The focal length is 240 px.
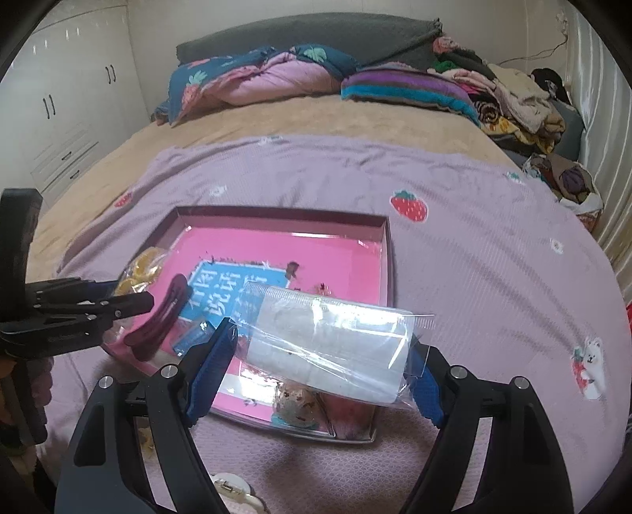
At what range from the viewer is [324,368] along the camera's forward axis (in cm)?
9.3

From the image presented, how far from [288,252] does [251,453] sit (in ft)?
0.71

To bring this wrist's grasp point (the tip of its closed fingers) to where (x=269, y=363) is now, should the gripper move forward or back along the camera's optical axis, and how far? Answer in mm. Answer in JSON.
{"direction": "back", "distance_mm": 29}

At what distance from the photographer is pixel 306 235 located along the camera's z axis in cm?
29.9

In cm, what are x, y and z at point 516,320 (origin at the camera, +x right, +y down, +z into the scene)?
(21.9, 6.5, 18.8)

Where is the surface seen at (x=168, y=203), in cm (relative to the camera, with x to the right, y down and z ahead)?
(-26.3, -10.3, 37.6)

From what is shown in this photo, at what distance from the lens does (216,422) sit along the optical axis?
0.16 meters

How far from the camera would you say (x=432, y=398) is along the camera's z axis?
68 millimetres

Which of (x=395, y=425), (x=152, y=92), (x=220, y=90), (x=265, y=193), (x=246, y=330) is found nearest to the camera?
(x=246, y=330)

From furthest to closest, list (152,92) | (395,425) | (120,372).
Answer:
1. (152,92)
2. (120,372)
3. (395,425)

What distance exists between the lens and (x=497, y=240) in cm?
26.4

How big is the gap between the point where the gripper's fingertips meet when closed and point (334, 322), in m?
0.03

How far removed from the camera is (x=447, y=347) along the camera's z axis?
0.19 m

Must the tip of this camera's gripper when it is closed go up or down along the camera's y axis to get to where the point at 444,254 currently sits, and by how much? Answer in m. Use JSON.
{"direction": "up", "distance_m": 0.043}

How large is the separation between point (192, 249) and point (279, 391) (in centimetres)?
22.8

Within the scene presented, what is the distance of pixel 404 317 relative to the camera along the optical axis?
0.298 feet

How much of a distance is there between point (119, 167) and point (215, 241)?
2.688ft

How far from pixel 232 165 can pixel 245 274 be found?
28.9 cm

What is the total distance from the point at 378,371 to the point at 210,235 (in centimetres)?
29.8

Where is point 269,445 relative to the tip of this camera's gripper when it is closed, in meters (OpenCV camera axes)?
(-0.035, 0.107, 0.017)

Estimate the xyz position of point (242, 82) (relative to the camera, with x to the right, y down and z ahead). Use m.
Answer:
(-0.336, -0.841, 0.886)

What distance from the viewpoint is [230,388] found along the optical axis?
181 mm

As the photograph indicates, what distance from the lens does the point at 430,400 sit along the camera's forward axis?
2.70 inches

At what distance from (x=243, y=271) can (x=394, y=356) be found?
213 mm

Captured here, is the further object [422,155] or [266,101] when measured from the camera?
[266,101]

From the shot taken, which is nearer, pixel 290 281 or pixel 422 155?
pixel 290 281

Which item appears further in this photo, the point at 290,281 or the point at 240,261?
the point at 240,261
